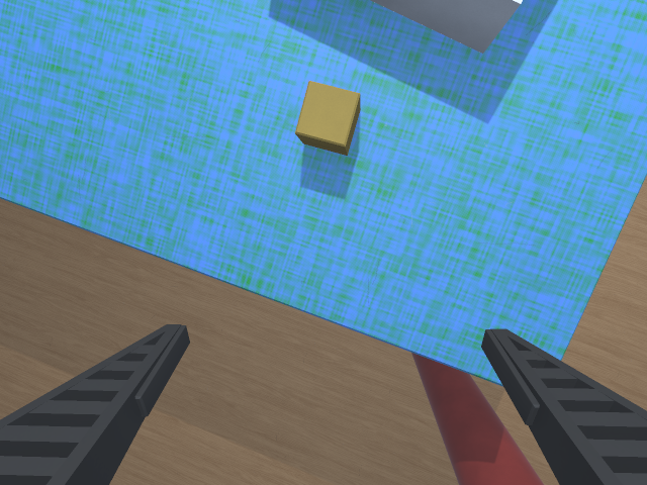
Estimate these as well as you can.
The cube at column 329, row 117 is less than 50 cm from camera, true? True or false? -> true
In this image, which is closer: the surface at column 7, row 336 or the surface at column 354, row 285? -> surface at column 354, row 285
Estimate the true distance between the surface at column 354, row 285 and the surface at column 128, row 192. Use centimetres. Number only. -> 19.2
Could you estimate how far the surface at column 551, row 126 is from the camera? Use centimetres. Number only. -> 21.6
